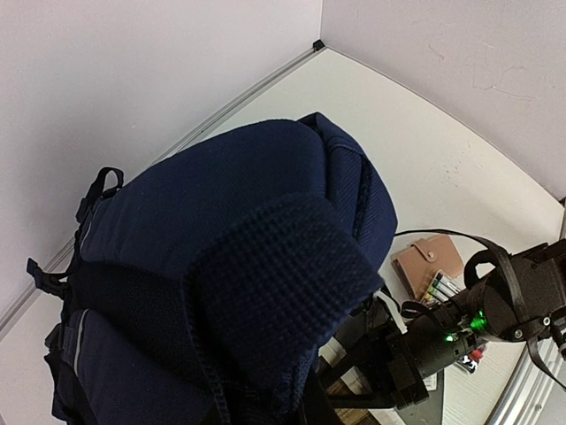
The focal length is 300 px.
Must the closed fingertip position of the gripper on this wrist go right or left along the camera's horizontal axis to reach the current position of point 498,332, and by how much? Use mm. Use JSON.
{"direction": "right", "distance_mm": 140}

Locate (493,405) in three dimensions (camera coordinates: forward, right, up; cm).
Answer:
(31.3, 34.0, -30.9)

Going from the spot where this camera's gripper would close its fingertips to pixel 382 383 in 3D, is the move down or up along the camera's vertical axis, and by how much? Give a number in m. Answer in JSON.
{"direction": "down", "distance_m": 0.091}

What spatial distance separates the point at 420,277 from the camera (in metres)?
0.406

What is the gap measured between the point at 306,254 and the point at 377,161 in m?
0.502

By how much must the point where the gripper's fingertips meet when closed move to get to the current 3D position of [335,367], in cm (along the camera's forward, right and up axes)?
(13.8, 5.2, -8.7)

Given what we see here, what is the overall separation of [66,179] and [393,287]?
54.9 cm

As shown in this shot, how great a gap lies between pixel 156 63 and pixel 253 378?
19.40 inches

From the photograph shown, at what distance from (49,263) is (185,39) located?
0.483m

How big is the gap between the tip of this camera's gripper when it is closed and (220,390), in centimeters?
3.5

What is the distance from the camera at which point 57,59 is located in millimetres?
293

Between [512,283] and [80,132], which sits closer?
[512,283]

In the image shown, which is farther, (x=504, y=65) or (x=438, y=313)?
(x=504, y=65)

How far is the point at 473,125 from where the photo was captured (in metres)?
0.574

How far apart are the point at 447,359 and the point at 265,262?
0.229 metres

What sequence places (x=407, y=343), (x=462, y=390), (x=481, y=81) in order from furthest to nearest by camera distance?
(x=481, y=81), (x=462, y=390), (x=407, y=343)

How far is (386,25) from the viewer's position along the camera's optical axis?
567mm

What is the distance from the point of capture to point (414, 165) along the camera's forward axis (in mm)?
523

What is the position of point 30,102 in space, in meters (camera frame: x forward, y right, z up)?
(0.295, -0.330, 0.141)

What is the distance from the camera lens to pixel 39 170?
363mm

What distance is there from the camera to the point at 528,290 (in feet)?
0.458

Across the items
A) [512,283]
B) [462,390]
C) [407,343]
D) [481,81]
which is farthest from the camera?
[481,81]

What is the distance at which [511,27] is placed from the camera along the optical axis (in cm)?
36.4

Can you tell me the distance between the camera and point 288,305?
6.5 centimetres

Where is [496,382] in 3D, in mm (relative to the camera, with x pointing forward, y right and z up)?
(330, 349, -278)

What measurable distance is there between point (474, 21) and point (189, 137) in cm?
62.0
